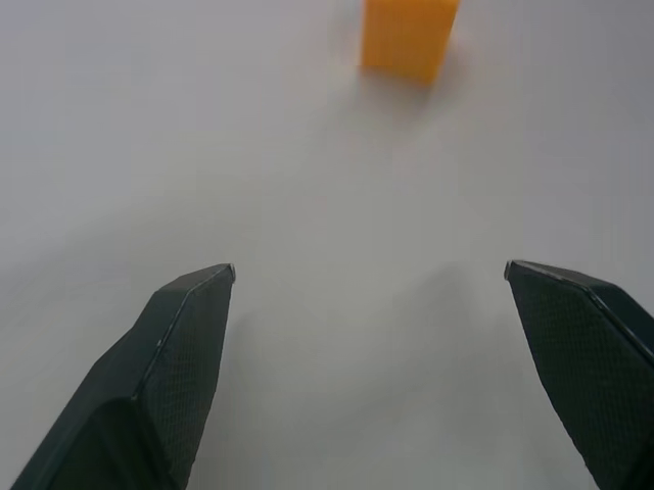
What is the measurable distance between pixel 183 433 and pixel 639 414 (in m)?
0.072

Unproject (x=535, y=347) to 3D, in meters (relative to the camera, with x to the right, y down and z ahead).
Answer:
(0.046, 0.022, 0.087)

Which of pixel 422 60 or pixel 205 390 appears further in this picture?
pixel 422 60

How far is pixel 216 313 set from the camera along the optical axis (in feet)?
0.284

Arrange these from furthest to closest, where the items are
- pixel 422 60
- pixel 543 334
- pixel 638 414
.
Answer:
pixel 422 60 > pixel 543 334 > pixel 638 414

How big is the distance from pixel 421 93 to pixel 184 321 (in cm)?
12.3

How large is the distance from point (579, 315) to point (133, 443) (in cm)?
7.7

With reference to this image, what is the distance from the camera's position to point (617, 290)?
0.071m

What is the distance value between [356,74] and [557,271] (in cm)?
10.6

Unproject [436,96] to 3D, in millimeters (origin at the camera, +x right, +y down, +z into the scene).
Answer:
(41, -56, 150)

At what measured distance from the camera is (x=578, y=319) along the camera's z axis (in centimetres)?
7.3

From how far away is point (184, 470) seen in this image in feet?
0.218

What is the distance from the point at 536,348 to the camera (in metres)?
0.087

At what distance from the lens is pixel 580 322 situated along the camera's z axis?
0.238ft

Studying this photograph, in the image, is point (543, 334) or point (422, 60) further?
point (422, 60)

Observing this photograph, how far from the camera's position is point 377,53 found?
0.153 metres

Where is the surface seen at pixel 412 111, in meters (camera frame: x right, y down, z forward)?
(0.031, -0.049, 0.147)

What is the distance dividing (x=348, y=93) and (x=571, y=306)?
0.109 meters

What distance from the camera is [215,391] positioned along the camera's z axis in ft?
0.274

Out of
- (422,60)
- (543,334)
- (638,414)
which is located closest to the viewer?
(638,414)

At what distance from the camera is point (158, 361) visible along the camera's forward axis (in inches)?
2.39

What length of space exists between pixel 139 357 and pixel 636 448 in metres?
0.076
